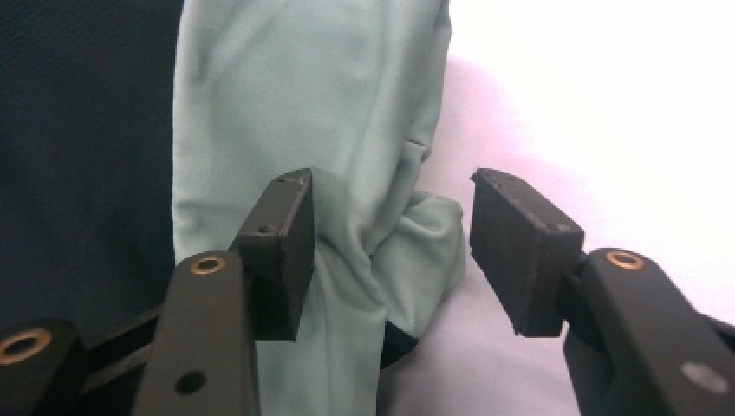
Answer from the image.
please estimate depth for the green cloth at (295, 96)
Answer in cm. No need to be exact. Digits only.
11
Estimate how far the green cloth at (295, 96) lies from point (141, 134) in the physical scene. Answer in cm. No need to be exact. Digits only.
8
Is the camera more than 6 cm away from point (600, 51)?
Yes
does the camera sit more than 8.6 cm from point (474, 108)
Yes
Depth to point (619, 77), please. Answer in cm. No need to be exact. Digits only.
14
